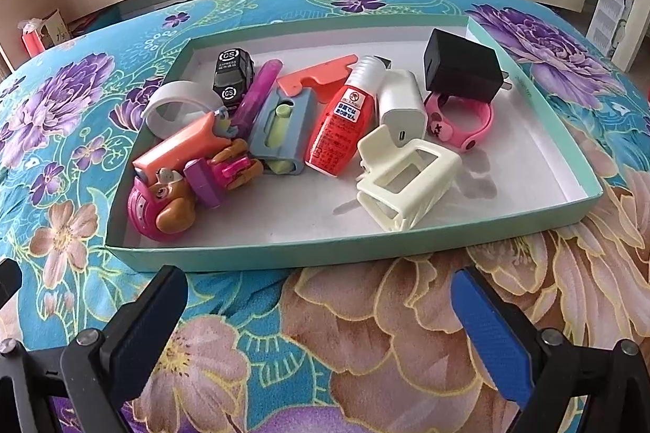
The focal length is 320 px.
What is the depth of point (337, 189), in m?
0.19
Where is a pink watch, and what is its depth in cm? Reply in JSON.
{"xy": [439, 126], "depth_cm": 20.0}
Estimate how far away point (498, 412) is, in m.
0.10
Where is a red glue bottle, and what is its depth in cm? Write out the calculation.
Position in the image: (343, 123)
Opposite edges: (328, 103), (369, 126)
Size in pixels = √((369 − 328)² + (126 − 103)²) = 47 px
True size ≈ 2.7 cm
Depth = focal length × true size / size in pixels = 320 × 2.7 / 47 = 18.4 cm
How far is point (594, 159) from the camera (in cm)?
18.5
